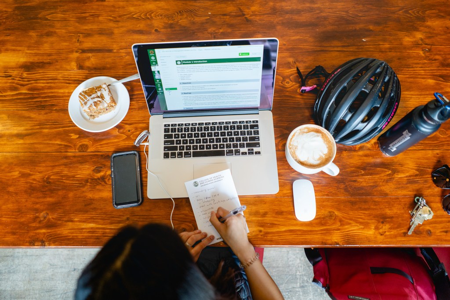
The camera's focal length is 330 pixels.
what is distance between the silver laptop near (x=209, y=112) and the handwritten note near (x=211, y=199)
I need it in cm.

24.2 centimeters

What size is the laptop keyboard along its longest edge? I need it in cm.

26.6 centimeters

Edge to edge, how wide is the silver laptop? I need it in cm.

33.2 centimeters

